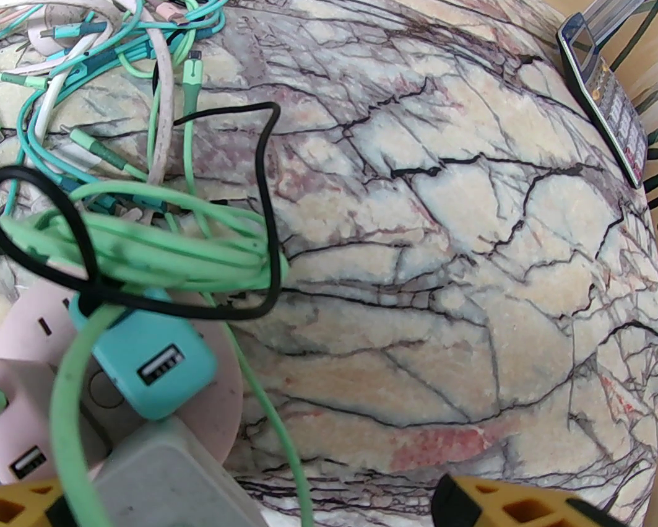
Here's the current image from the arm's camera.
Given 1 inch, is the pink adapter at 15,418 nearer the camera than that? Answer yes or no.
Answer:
No.
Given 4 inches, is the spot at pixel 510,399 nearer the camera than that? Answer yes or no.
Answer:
No.
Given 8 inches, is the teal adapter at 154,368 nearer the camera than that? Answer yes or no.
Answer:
Yes.
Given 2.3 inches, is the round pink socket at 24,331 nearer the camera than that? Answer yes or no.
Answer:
No.
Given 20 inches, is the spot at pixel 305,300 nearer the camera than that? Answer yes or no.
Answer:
Yes.
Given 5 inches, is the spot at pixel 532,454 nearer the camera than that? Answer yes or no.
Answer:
No.
